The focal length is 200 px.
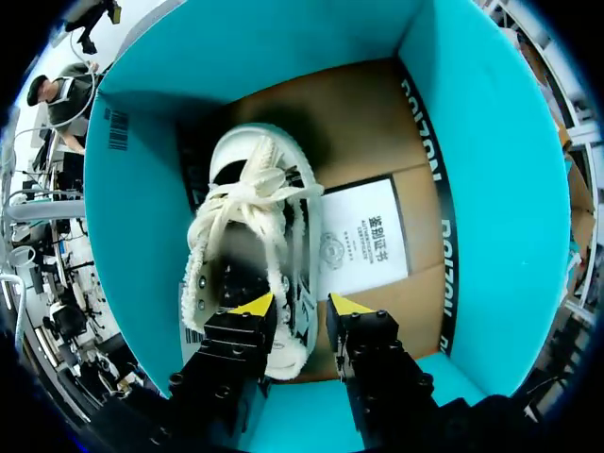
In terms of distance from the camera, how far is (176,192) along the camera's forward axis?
166mm

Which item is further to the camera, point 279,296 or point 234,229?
point 234,229

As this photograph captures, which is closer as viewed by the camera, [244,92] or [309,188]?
[309,188]

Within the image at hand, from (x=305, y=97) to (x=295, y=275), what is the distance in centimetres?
18.2

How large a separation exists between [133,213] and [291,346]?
0.193 m

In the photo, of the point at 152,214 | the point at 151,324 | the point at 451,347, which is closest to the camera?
the point at 151,324

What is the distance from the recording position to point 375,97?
0.574ft

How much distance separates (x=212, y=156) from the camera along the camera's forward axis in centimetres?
16.0

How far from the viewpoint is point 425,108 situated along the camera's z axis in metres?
0.143

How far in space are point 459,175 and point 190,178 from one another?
262mm

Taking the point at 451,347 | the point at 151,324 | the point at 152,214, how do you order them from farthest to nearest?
the point at 451,347, the point at 152,214, the point at 151,324

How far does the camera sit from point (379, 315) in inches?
3.35

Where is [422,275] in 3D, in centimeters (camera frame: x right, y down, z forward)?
(13.1, 5.6, 18.7)

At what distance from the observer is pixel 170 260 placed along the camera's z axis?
14.2 centimetres

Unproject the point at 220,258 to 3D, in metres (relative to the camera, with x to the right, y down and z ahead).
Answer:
(-0.062, 0.025, 0.140)

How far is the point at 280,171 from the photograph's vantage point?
0.137m

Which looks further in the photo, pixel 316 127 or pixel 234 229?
pixel 316 127

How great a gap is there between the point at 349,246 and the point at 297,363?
0.135 m

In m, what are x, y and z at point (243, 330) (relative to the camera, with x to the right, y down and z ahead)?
(-0.026, 0.046, 0.076)

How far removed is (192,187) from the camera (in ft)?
0.612

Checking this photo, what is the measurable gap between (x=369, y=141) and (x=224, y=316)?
0.195 metres

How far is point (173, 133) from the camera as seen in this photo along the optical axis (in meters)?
0.170

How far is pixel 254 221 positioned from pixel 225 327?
7.0cm
